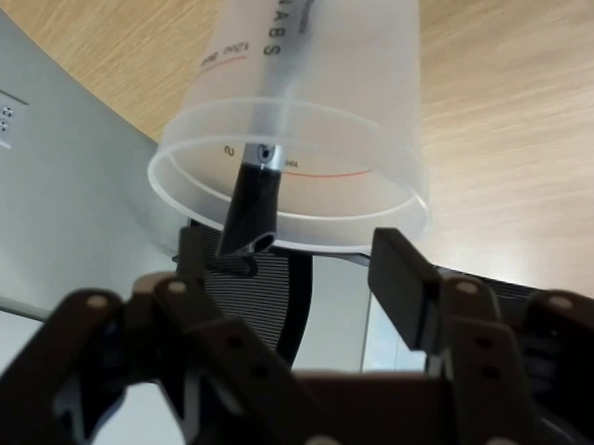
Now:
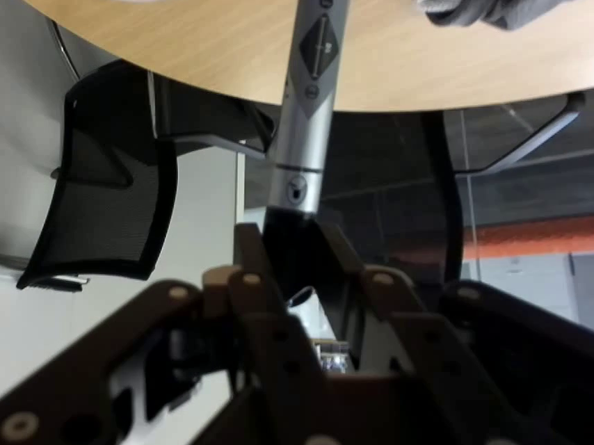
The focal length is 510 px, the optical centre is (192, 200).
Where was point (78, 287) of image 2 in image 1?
hidden
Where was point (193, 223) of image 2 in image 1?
[317, 320]
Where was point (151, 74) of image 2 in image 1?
hidden
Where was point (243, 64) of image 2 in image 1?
[430, 232]
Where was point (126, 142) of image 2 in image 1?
hidden
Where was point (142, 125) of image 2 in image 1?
hidden
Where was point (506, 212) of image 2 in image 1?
out of view
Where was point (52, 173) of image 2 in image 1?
[173, 255]
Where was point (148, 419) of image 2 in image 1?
on the gripper
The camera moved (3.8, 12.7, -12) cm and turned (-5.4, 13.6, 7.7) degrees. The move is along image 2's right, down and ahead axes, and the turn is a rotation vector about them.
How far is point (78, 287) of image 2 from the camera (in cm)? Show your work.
In image 1: hidden, so can't triangulate
Depth ≈ 143.2 cm
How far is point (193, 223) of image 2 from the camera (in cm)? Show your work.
In image 1: (317, 320)
Lens distortion: small
Without the rotation = (317, 320) rotated by (5.4, -13.6, -7.7) degrees = (204, 258)
Parallax in y = 258 − 223 = 35 px
Pixels from centre = 258 − 200 = 58 px
Depth = (focal length × move down − pixels from centre × move ahead) / parallax = (510 × 12.7 − 58 × (-12)) / 35 = (6477 − (-696)) / 35 = 7173 / 35 = 204.9 cm
